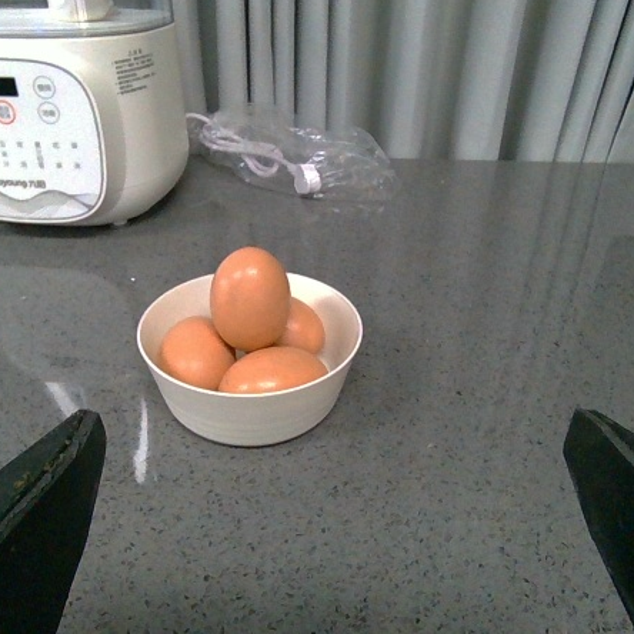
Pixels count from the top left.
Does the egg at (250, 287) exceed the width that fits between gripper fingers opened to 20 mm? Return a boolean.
true
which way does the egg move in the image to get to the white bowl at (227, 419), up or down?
down
